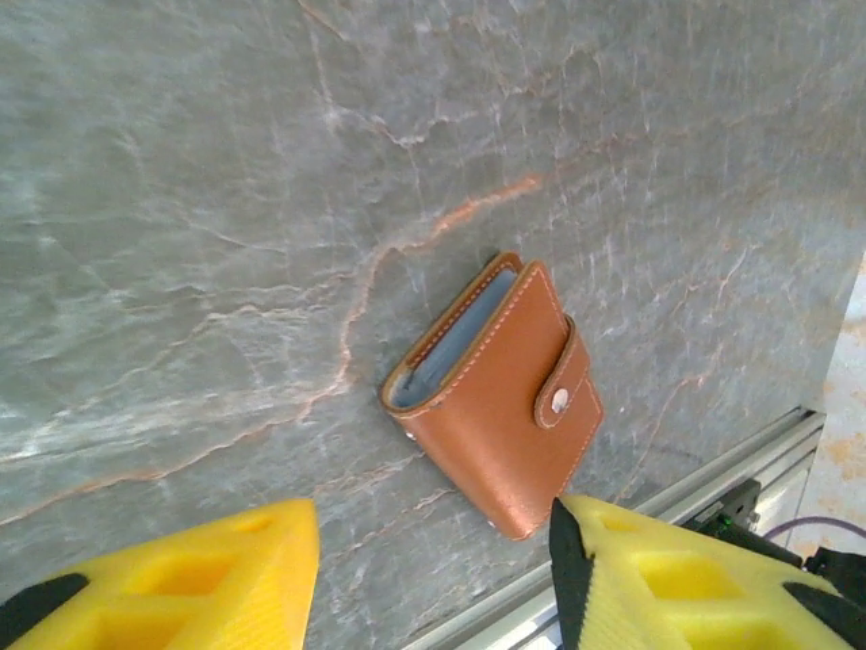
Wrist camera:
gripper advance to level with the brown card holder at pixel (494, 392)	8 centimeters.
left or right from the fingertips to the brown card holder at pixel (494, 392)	Right.
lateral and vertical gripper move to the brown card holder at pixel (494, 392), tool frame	Right: 2 centimeters, down: 3 centimeters.
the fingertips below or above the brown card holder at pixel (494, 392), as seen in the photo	Below.
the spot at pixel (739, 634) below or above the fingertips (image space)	Below.
